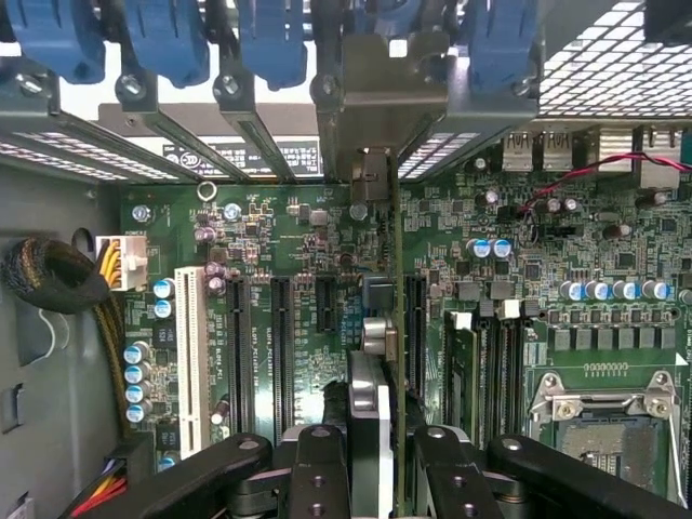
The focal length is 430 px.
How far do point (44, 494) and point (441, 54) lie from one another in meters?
0.194

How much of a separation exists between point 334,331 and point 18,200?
0.430ft

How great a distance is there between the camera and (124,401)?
0.197 metres

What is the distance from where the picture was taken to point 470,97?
89 mm

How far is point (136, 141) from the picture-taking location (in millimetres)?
118

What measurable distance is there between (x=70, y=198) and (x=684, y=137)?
0.869 feet

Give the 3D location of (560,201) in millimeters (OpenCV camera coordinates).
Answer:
(98, -29, 193)

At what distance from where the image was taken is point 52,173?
15.2cm

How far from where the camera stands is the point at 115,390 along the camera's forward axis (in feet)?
0.646

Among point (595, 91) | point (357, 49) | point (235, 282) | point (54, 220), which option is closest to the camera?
point (357, 49)

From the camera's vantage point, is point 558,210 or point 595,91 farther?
point 558,210

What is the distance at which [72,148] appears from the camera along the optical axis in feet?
0.393

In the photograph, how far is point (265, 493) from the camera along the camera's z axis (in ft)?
0.304

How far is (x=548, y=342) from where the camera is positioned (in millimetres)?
204

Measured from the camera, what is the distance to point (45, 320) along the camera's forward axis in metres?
0.148

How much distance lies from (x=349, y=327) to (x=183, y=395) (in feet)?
0.264

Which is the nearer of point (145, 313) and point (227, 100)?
point (227, 100)

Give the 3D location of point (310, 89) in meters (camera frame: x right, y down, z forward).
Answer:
(-0.007, -0.037, 0.089)

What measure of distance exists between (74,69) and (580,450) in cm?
24.5

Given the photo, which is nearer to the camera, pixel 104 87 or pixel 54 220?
pixel 104 87

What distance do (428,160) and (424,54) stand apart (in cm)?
5.8

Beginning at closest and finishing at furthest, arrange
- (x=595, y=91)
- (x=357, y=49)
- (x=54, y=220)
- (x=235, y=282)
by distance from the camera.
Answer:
1. (x=357, y=49)
2. (x=595, y=91)
3. (x=54, y=220)
4. (x=235, y=282)

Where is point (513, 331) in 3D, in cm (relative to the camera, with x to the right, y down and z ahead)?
(7.8, 3.1, 19.6)
